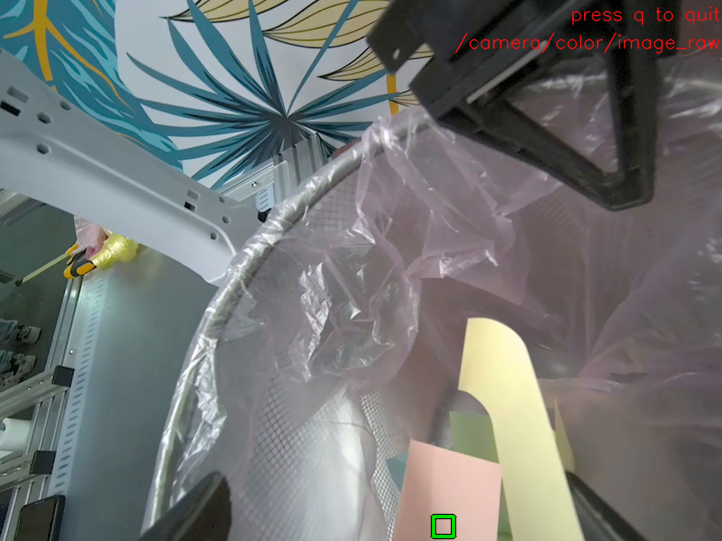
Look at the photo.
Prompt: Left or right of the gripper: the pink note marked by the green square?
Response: right

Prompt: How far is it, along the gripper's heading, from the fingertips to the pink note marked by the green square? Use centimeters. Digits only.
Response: 5.2

